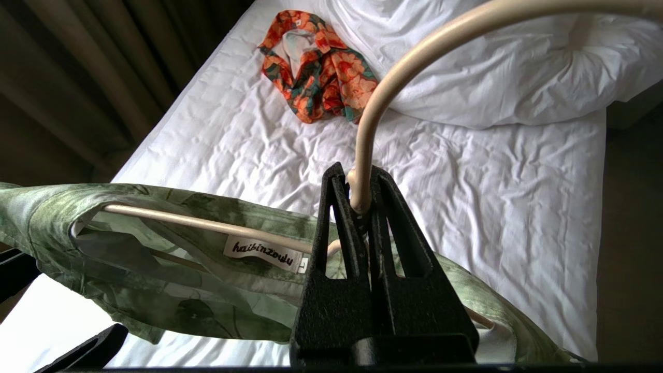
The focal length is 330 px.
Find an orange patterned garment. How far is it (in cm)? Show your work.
Location: (318, 71)
Edges: (287, 101), (342, 42)
Size in pixels = √((342 - 287)² + (101 - 42)²) = 81 px
Real size ≈ 22.4 cm
Distance = focal length · real size / size in pixels = 330 · 22.4 / 81 = 91.3 cm
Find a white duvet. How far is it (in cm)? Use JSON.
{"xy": [498, 183], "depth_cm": 81.8}
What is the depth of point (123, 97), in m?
1.429
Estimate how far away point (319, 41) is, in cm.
90.6
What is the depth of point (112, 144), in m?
1.625
